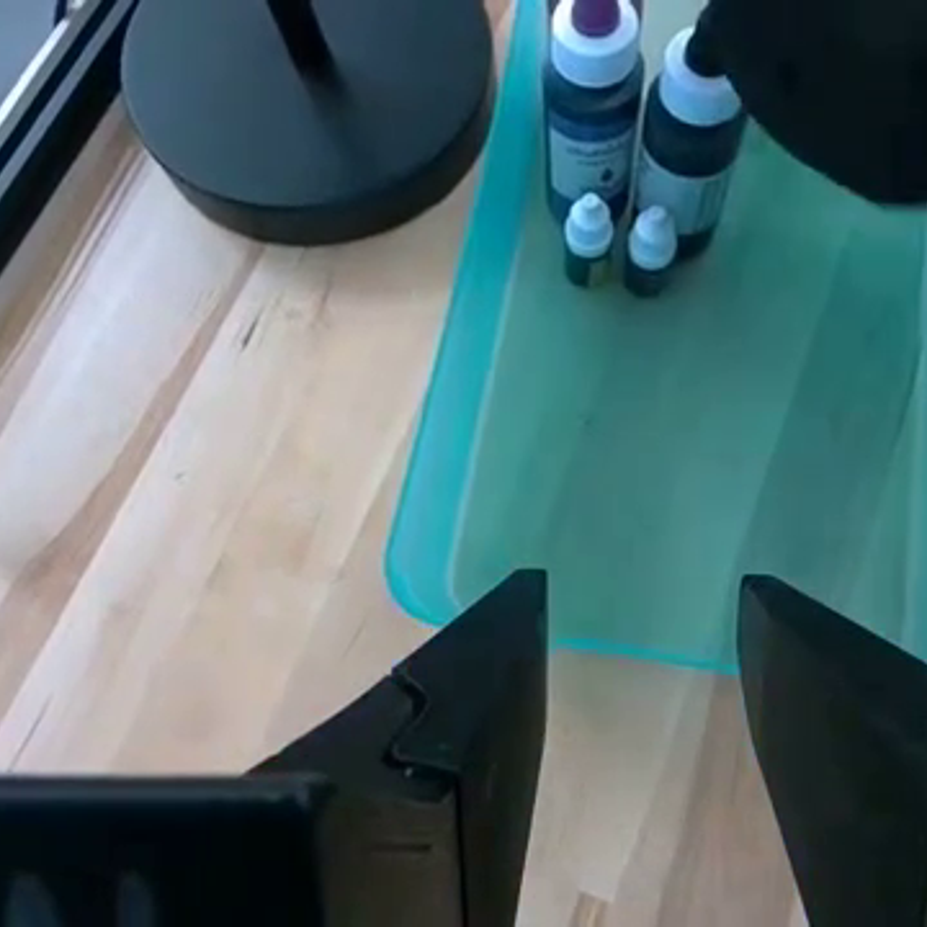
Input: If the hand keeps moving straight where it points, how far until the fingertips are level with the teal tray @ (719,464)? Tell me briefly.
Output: Around 21 cm forward.
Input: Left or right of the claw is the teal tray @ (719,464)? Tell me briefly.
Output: Should be right.
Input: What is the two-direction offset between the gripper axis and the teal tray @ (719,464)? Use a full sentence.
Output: It's 4 cm right and 5 cm down in the gripper's frame.
